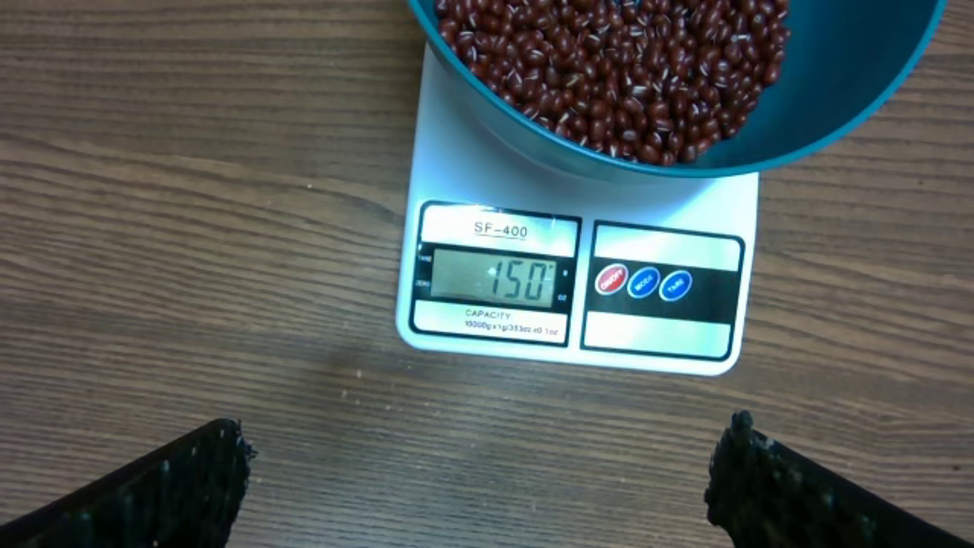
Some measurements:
- Tell me whether the jaws would still fall short of the blue bowl at [860, 38] once pushed 300 millimetres along their axis.
(A) Yes
(B) No
- (B)
- Is 60 millimetres more than the distance from the fingertips to the white plastic scale at [572, 271]?
(A) No
(B) Yes
- (A)
- Robot, how far forward along the gripper's axis is the display at [478, 276] from your fingertips?
(A) 75 millimetres
(B) 48 millimetres
(C) 183 millimetres
(D) 117 millimetres
- (D)
- What is the lateral distance, with direction, from the gripper tips to the blue bowl at [860, 38]?
(A) 121 millimetres right
(B) 121 millimetres left
- (A)
